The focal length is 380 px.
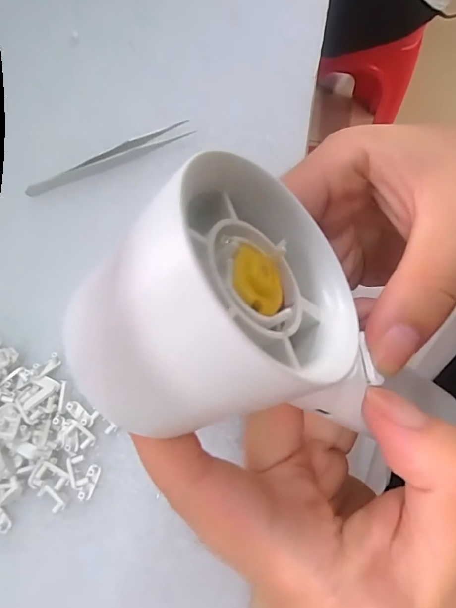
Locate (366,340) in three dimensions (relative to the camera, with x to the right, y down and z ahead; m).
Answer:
(0.044, 0.012, 0.122)

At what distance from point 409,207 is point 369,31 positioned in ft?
2.335

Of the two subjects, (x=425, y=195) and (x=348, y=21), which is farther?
(x=348, y=21)

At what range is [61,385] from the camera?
0.765ft

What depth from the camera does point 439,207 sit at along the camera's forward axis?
0.128 metres

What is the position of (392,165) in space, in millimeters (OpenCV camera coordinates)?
(60, -50, 138)

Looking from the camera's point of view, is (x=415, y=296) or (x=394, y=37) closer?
(x=415, y=296)

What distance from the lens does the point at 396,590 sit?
0.334 ft

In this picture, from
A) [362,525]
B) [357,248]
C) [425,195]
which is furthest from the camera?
[357,248]

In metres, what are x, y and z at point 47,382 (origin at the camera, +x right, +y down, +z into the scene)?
(-0.108, 0.047, 0.228)

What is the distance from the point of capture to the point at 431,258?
120 millimetres

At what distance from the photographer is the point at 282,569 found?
0.098 metres

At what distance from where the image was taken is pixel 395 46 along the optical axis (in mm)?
722

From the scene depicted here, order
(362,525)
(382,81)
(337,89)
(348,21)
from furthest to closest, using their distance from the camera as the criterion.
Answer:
(337,89), (382,81), (348,21), (362,525)

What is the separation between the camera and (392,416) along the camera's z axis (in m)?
0.109

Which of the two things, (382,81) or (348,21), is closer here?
(348,21)

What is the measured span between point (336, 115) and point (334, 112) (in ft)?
0.033

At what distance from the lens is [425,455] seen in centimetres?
10.0

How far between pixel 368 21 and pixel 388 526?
78.2 centimetres

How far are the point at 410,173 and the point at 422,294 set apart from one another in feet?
0.159

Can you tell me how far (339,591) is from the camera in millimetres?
97

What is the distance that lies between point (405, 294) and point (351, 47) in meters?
0.771

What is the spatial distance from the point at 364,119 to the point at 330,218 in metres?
1.163
